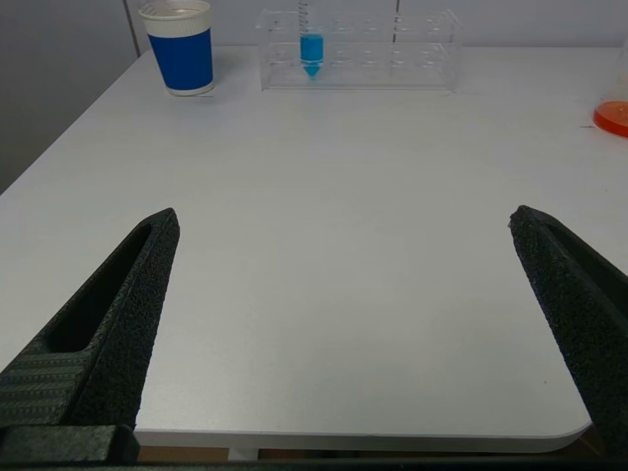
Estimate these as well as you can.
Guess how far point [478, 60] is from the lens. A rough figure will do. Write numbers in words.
Sixty-one centimetres
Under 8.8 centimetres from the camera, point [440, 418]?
No
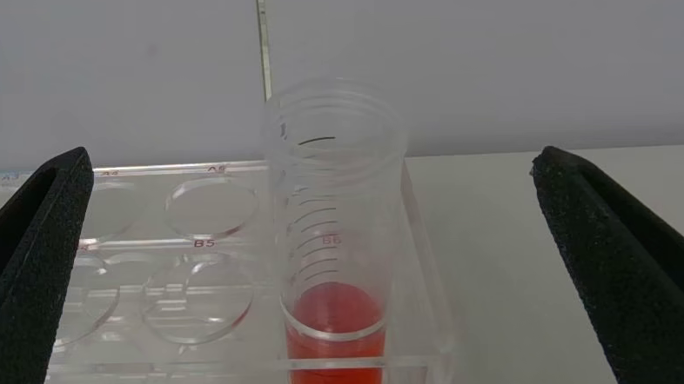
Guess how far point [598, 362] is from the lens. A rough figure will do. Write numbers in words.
Twenty-four centimetres
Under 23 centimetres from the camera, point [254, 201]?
No
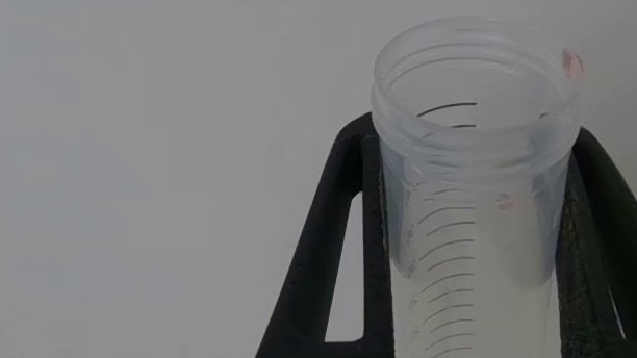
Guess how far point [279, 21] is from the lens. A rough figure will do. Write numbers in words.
Twenty-nine centimetres
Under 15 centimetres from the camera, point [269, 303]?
No
